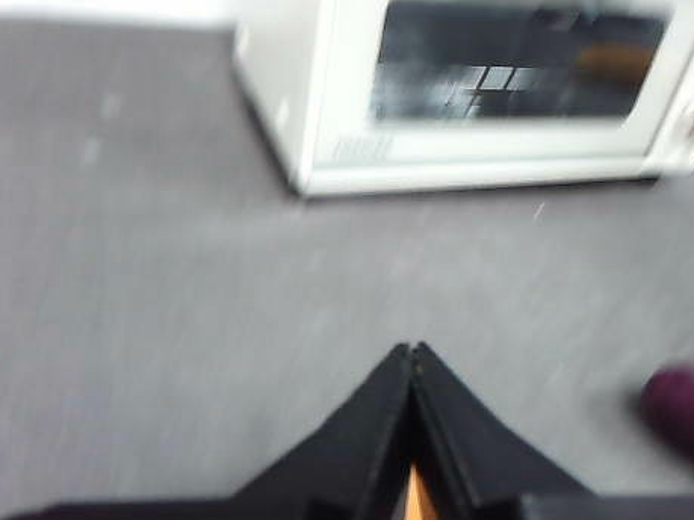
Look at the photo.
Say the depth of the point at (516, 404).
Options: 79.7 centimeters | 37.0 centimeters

37.0 centimeters

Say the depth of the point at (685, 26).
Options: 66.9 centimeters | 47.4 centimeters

47.4 centimeters

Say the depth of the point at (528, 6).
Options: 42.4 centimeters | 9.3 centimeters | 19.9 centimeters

42.4 centimeters

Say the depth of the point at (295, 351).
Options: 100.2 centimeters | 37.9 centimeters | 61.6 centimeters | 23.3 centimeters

37.9 centimeters

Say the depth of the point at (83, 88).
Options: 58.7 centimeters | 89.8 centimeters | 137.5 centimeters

58.7 centimeters

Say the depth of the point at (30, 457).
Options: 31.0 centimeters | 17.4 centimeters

31.0 centimeters

